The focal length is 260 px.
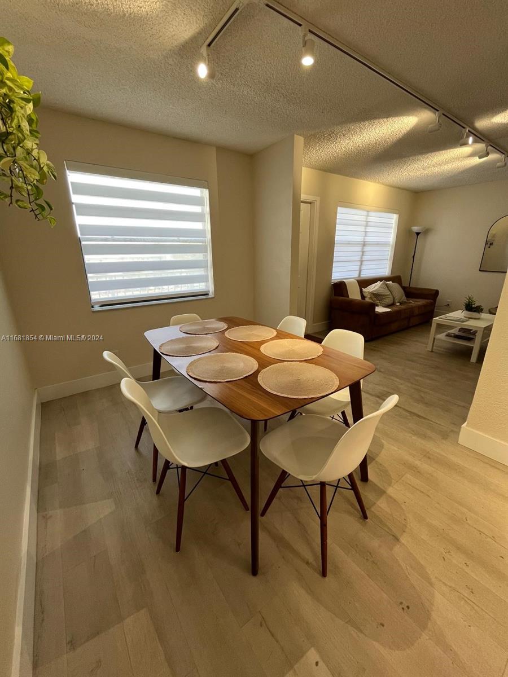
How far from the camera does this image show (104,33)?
4.69ft

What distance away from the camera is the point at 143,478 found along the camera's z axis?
169cm

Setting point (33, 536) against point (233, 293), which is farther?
point (233, 293)

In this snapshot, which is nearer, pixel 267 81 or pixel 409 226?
pixel 267 81

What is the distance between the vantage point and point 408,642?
38.1 inches

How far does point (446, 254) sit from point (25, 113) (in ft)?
22.3

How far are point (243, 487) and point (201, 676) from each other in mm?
777

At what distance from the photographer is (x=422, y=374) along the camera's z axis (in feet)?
9.95

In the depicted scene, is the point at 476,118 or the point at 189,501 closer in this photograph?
the point at 189,501

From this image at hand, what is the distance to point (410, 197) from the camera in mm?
5641

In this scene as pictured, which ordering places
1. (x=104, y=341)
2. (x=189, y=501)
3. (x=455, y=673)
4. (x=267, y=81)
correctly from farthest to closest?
(x=104, y=341), (x=267, y=81), (x=189, y=501), (x=455, y=673)

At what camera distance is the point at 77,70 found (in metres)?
1.70

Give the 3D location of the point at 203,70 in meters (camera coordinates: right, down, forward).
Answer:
(-0.29, -1.54, 1.51)

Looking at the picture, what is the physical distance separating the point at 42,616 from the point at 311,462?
1.24 meters

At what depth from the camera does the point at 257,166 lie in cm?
327

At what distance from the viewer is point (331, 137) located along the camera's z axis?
2.83 meters

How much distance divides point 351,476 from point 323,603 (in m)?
0.51

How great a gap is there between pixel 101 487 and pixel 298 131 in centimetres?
348

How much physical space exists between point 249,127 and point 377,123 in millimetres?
1227

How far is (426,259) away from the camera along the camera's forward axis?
5828 mm

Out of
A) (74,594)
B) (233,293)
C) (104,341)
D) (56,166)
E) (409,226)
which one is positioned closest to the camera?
(74,594)

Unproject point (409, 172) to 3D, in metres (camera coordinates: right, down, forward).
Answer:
(2.46, -2.62, 4.18)

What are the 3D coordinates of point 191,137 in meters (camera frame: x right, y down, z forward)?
(-0.65, -2.09, 2.74)
